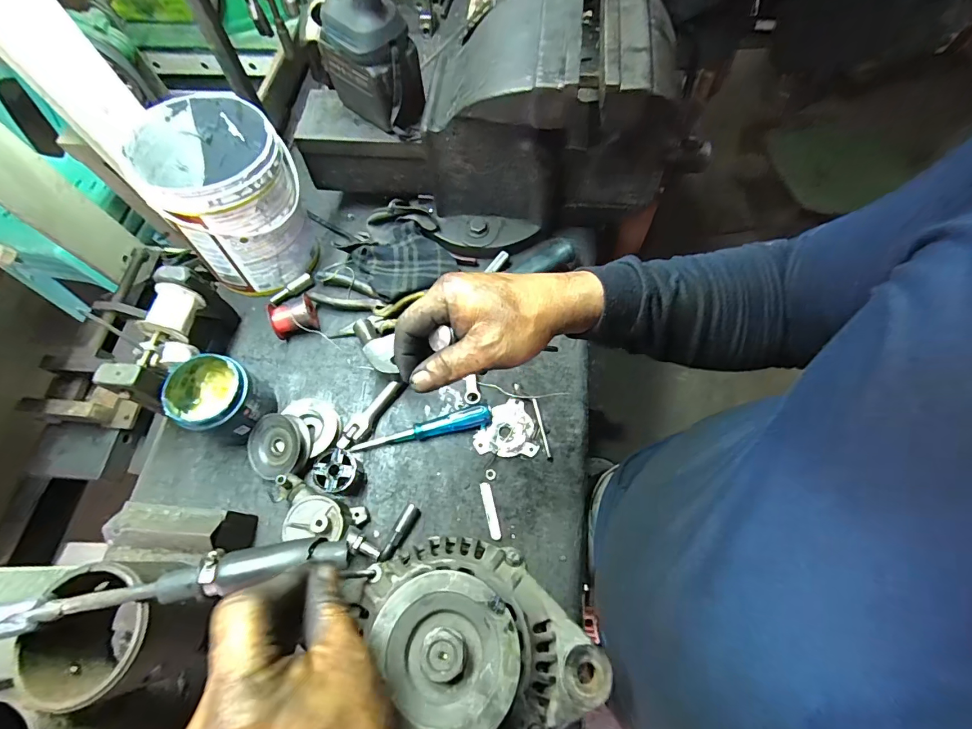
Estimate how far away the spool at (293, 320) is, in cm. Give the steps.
Edges: (270, 324), (317, 311)
Actual size across the view ≈ 7.1 cm
Size in pixels = √((317 - 270)² + (324 - 311)²) = 49 px
Focal length ≈ 440 px
Depth = focal length · actual size / size in pixels = 440 · 7.1 / 49 = 63.8 cm
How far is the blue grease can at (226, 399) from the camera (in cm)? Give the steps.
Edges: (173, 367), (252, 428)
Actual size across the view ≈ 12.6 cm
Size in pixels = √((252 - 173)² + (428 - 367)²) = 100 px
Depth = focal length · actual size / size in pixels = 440 · 12.6 / 100 = 55.4 cm
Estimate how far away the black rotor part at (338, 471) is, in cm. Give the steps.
Edges: (309, 474), (366, 474)
Actual size across the view ≈ 7.2 cm
Size in pixels = 366 - 309 = 57 px
Depth = focal length · actual size / size in pixels = 440 · 7.2 / 57 = 55.6 cm
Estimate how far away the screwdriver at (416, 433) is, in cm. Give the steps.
Edges: (351, 447), (491, 418)
Actual size across the view ≈ 19.0 cm
Size in pixels = √((491 - 351)² + (447 - 418)²) = 143 px
Depth = focal length · actual size / size in pixels = 440 · 19.0 / 143 = 58.5 cm
